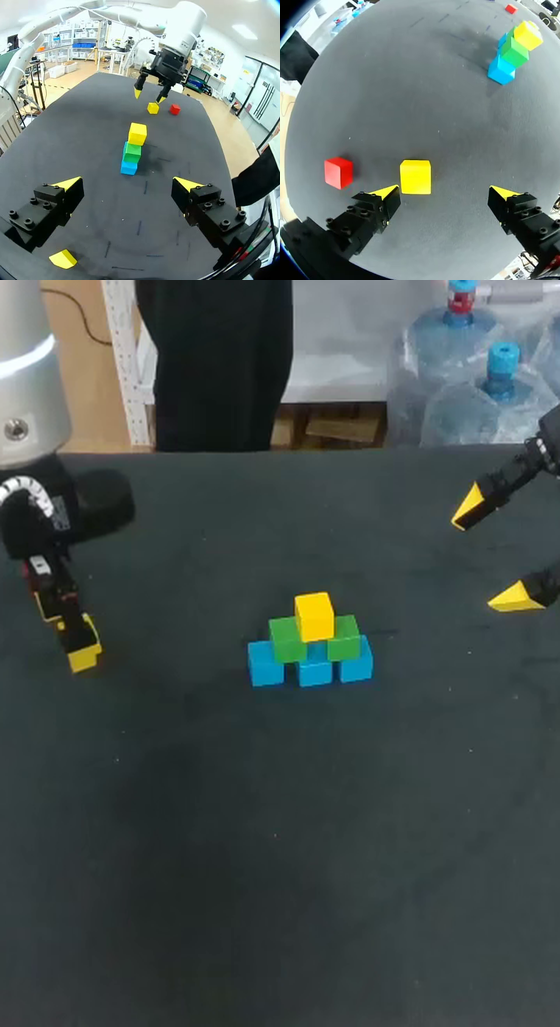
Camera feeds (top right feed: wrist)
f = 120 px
Which sits further from the lens, the spot at (364, 205) or the spot at (493, 69)? -> The spot at (493, 69)
Which sits further from the lens, the spot at (492, 190) or the spot at (463, 206)? -> The spot at (463, 206)
Tell me the distance from the viewpoint to the counter seen at (427, 99). -> Approximately 146 mm
i need the depth for the spot at (529, 105) -> Approximately 141 mm
